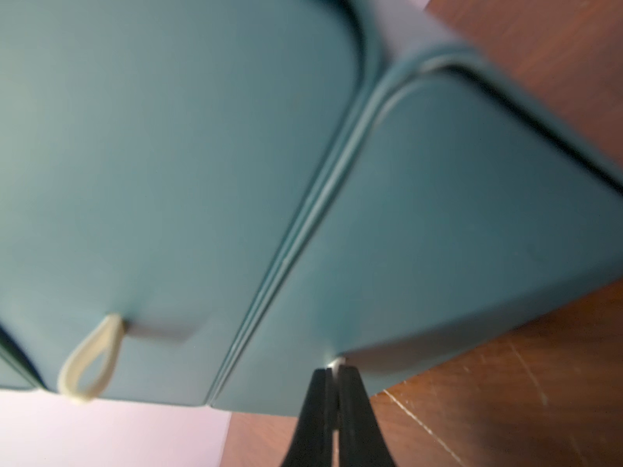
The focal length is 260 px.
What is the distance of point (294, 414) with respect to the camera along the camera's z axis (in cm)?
14.8

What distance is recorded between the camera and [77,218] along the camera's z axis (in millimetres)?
50

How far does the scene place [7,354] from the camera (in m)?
0.09

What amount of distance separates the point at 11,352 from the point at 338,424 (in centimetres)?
11.4

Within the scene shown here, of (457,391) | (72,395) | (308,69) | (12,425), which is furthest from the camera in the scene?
(12,425)

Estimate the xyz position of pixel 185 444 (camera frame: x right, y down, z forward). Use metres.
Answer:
(-0.264, 0.414, 0.558)

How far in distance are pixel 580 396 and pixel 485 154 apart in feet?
0.21

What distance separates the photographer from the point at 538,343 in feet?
0.24

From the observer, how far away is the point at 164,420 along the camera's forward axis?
1.836 feet

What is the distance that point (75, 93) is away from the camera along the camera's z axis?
38 mm

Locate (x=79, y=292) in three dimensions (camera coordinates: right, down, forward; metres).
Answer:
(-0.057, 0.013, 0.066)

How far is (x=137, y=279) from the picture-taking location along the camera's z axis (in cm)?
6.2

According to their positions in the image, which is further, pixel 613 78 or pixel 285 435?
pixel 285 435

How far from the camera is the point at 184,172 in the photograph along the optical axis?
0.143 ft

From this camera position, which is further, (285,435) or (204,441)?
(204,441)

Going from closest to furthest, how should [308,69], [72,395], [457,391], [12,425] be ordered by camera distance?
[308,69] < [72,395] < [457,391] < [12,425]

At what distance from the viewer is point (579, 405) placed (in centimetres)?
6.1

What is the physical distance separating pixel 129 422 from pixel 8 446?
17.5 centimetres

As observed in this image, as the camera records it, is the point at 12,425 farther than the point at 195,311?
Yes

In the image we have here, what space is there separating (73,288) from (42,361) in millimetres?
64

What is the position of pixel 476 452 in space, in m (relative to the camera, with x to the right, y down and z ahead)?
(0.051, 0.063, 0.079)

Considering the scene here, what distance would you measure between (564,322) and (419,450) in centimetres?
6.8

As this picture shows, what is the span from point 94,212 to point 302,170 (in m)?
0.04
